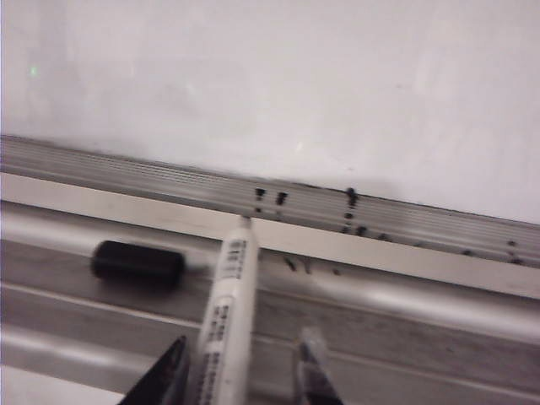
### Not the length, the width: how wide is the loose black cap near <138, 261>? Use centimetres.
1.4 centimetres

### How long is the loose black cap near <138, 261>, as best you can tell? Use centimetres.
3.6 centimetres

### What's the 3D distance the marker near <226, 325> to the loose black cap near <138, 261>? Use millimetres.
66 millimetres

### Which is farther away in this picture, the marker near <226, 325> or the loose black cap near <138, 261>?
the loose black cap

